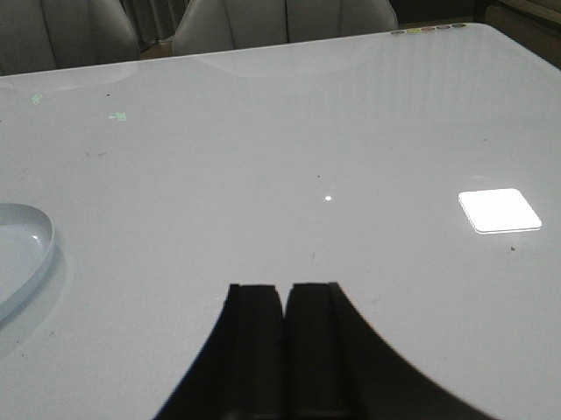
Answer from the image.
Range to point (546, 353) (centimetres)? Depth: 25.9 cm.
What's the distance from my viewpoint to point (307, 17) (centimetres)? Roughly 95.9 cm.
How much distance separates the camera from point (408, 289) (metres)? About 0.311 m.
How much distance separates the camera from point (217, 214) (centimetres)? 40.9 cm or so.
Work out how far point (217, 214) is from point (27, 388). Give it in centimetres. It's about 19.8 cm.
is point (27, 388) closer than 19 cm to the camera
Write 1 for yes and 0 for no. 0
